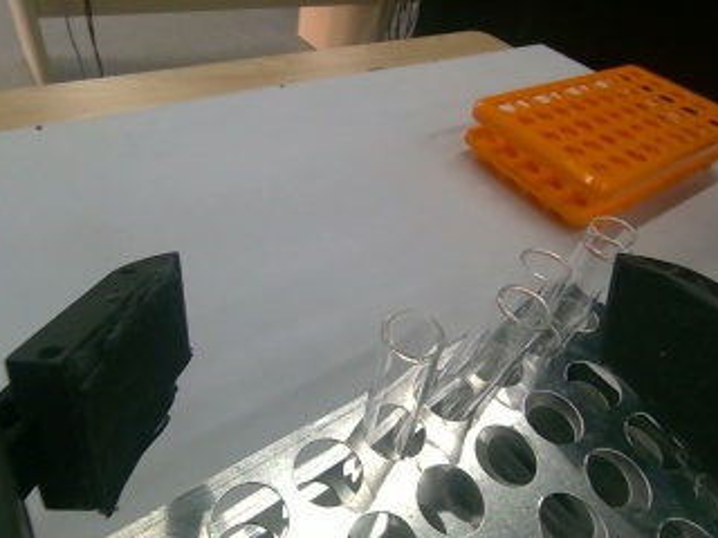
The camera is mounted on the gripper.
measured distance the surface at <375, 348> to the desk at <261, 189>: 144 mm
depth of the surface at <140, 160>: 330 mm
camera proximity the metal rack at <496, 471> vs the desk at <261, 189>: The metal rack
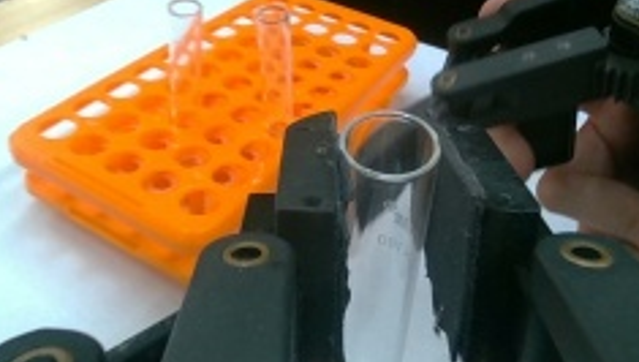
measured distance the surface at <99, 181> to the surface at <194, 232>: 55 mm
depth of the surface at <194, 232>: 250 mm
camera proximity the surface at <202, 170> vs the surface at <637, 55>: The surface at <637, 55>
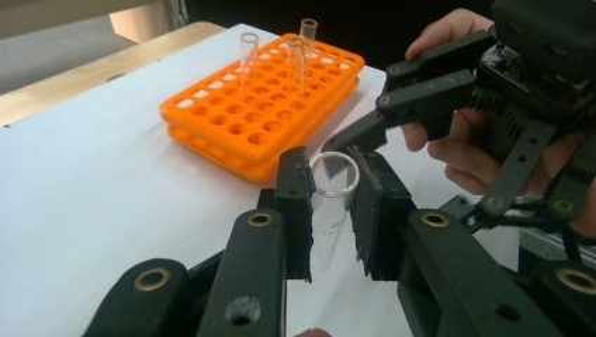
measured distance the surface at <558, 320> to the surface at <342, 17>: 1175 mm
depth of the surface at <221, 209>: 271 mm
camera proximity the surface at <38, 121> vs the surface at <342, 17>: The surface at <38, 121>
